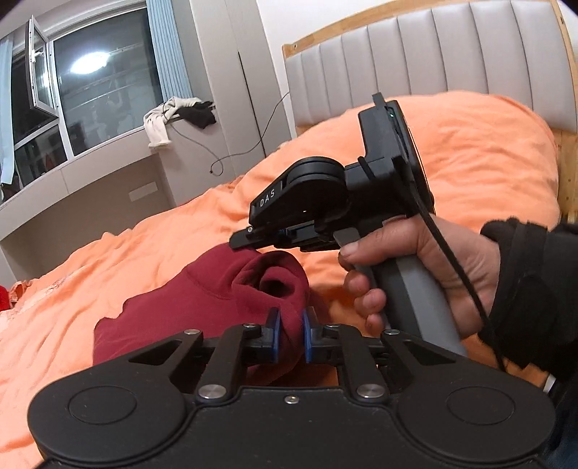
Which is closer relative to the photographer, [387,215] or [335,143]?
[387,215]

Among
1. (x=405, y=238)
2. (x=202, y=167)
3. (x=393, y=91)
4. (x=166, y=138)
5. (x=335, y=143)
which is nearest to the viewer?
(x=405, y=238)

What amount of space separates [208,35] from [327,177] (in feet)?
6.61

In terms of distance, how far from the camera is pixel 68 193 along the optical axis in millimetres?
1196

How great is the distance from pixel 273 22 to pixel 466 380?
2.20 metres

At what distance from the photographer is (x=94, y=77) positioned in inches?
60.30

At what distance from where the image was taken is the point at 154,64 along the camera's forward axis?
72.80 inches

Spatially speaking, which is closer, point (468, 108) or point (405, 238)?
point (405, 238)

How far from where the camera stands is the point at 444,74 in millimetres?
675

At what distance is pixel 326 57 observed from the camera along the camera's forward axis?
106.3cm

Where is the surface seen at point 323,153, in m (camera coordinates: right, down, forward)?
(0.056, -0.190, 0.508)

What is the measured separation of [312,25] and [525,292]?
178.7 cm

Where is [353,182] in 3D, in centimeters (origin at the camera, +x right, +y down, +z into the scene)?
(3.6, -4.1, 15.9)

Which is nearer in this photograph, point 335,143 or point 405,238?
point 405,238

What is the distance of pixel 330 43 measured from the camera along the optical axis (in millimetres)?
999

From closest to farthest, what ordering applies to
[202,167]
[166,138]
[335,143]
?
[335,143], [166,138], [202,167]

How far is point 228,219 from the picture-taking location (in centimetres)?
50.0

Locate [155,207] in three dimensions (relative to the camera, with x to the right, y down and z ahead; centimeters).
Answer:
(-114.0, -34.9, 198.7)

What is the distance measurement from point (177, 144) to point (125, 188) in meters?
0.67

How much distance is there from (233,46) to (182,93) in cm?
57.3

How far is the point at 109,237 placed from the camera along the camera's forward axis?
0.97 metres

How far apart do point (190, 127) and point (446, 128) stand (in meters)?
1.61

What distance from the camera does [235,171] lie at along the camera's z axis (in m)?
1.82
